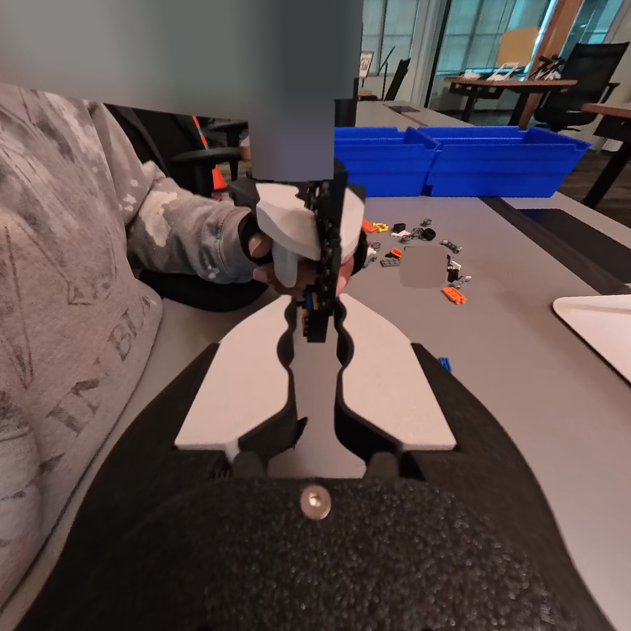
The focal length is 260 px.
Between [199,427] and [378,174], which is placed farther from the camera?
[378,174]

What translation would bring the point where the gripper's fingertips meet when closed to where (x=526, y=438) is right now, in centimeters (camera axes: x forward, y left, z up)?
(6.2, -16.5, -10.4)

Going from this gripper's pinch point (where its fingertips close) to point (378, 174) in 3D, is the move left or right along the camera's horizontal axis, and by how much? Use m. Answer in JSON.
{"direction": "right", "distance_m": 0.132}

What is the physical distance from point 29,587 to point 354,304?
0.784ft

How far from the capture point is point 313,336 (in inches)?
5.39

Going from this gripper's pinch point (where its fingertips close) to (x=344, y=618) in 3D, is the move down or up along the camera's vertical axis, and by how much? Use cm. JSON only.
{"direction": "down", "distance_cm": 5.1}

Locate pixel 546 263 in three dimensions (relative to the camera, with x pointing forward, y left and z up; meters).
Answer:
(0.390, -0.340, 0.077)

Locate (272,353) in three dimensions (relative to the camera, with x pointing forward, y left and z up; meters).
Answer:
(0.090, 0.015, -0.013)

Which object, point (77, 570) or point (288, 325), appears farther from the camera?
point (288, 325)

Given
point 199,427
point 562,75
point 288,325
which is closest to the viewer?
point 199,427

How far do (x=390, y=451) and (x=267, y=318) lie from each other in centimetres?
6.6

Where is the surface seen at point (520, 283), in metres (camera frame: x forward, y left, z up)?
(0.354, -0.274, 0.043)

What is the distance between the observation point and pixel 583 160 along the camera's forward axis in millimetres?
3406

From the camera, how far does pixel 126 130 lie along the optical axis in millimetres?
753

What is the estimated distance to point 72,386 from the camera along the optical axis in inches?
6.95

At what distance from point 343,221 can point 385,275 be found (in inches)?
9.91

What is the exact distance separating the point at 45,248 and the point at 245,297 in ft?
0.592

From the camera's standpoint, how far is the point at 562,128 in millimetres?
3005

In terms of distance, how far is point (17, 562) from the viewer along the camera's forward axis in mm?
145

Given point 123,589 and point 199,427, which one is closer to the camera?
point 123,589

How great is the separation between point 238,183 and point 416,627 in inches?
8.06

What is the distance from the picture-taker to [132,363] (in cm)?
23.6

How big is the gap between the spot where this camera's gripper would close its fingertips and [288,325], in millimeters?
44

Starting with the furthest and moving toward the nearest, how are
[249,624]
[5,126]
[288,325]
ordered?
[5,126] > [288,325] > [249,624]

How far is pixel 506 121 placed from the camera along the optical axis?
4.613 meters

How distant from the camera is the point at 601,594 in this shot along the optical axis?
14.5cm

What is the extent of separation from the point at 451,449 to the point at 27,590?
0.243 meters
